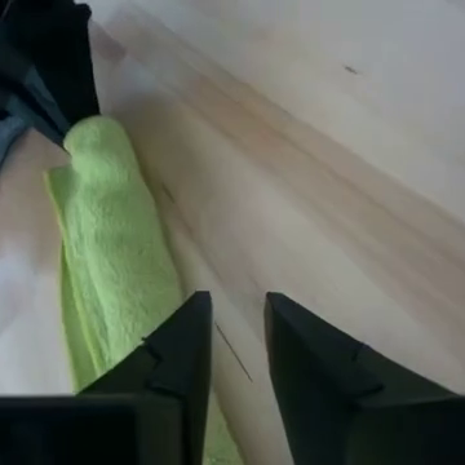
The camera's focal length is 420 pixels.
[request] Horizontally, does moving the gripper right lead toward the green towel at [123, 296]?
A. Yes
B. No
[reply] B. No
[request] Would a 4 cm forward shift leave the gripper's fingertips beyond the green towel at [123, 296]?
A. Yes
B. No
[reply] B. No
